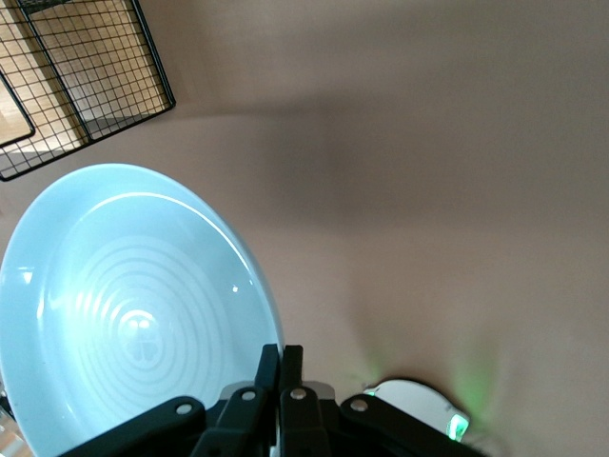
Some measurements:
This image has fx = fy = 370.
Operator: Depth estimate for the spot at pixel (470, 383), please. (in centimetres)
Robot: 58.7 centimeters
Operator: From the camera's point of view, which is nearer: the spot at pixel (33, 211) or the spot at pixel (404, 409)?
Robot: The spot at pixel (33, 211)
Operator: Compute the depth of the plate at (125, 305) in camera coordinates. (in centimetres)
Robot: 18.0 centimeters
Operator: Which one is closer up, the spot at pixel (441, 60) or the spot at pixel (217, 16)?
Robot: The spot at pixel (441, 60)
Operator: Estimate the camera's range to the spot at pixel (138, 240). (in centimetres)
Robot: 16.9 centimeters
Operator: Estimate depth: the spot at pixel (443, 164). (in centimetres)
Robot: 41.2 centimeters
